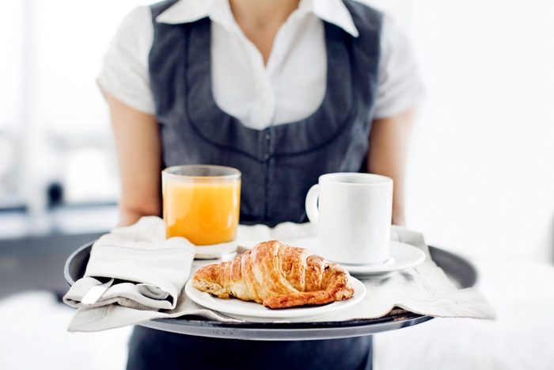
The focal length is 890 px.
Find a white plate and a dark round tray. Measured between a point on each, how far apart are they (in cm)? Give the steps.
White plate: pixel (268, 313), depth ≈ 79.5 cm
Dark round tray: pixel (297, 328), depth ≈ 78.8 cm
Gap across the image ≈ 2.9 cm
Depth gap = 79.5 − 78.8 = 0.7 cm
Straight-line distance = √(gap across the image² + depth gap²) = √(2.9² + 0.7²) = 3.0 cm
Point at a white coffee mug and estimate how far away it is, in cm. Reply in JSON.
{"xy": [352, 217], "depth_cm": 92.5}
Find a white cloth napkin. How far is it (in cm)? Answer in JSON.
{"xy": [373, 306], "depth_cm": 84.1}
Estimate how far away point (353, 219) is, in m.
0.93
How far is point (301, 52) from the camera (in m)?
1.33
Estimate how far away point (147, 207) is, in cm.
130.9
